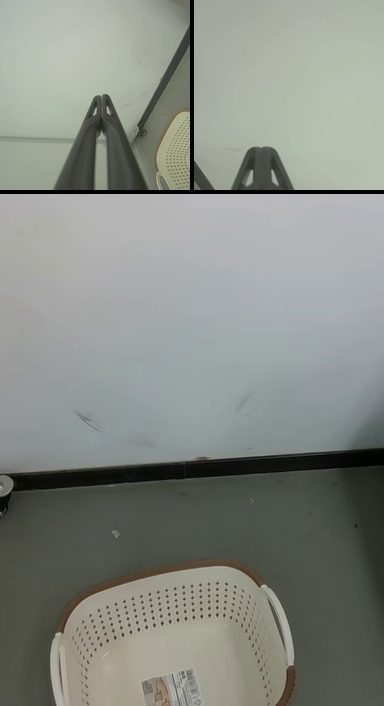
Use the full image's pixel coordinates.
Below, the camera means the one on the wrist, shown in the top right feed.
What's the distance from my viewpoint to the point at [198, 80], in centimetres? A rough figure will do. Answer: 59 centimetres.
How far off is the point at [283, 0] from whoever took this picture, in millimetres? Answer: 499 millimetres from the camera.
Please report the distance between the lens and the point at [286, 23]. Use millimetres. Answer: The depth is 520 millimetres.
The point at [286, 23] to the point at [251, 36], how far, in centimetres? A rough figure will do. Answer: roughly 8 centimetres
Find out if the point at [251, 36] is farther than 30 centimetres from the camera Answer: Yes.
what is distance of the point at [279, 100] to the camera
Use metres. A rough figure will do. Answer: About 0.61 metres from the camera.
